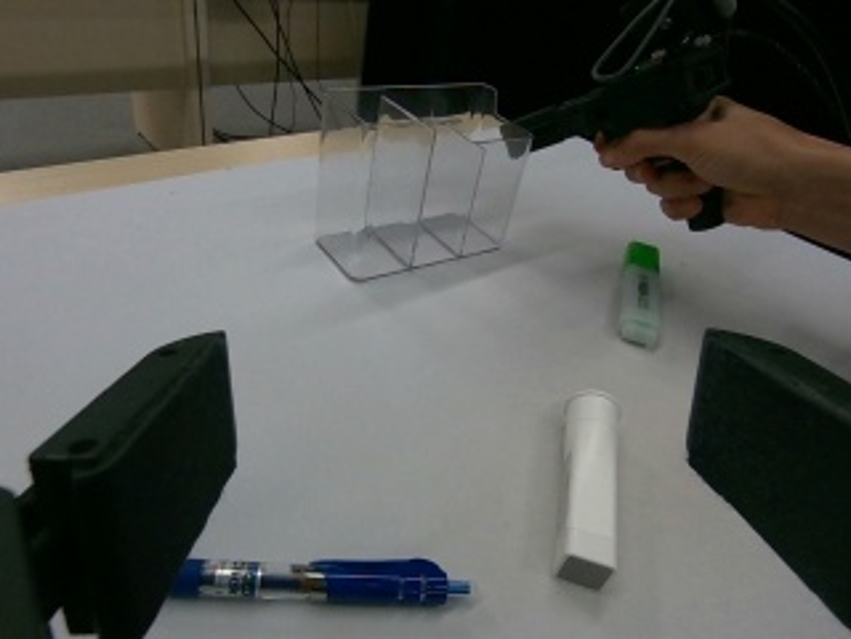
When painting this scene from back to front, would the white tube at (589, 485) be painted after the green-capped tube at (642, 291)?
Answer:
yes
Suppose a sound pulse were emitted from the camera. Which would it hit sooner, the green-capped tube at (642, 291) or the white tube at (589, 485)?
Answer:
the white tube
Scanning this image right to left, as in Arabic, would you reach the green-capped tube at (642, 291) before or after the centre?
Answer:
before
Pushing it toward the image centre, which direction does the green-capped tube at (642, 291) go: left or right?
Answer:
left
